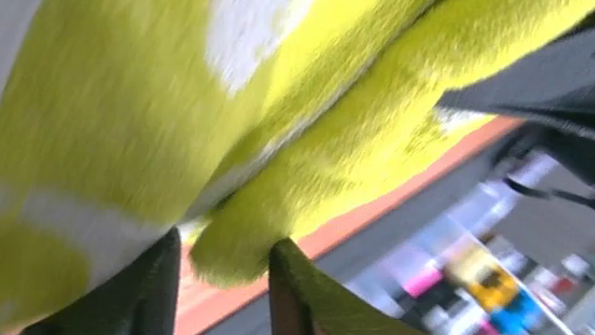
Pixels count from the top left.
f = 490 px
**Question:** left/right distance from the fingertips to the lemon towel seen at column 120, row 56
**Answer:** 1.7 cm left

